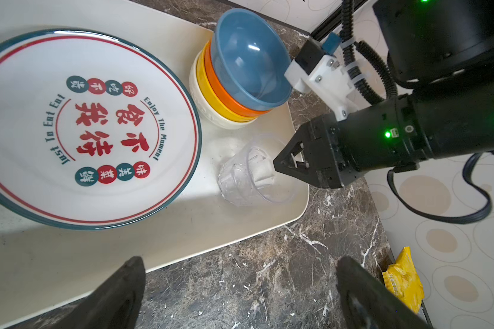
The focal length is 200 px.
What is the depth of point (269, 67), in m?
0.283
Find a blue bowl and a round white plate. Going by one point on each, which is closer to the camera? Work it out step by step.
Blue bowl: pixel (250, 55), depth ≈ 27.9 cm
Round white plate: pixel (79, 134), depth ≈ 20.4 cm
Depths: 20.4 < 27.9
Closer: round white plate
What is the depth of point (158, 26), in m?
0.246
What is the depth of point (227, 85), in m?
0.219
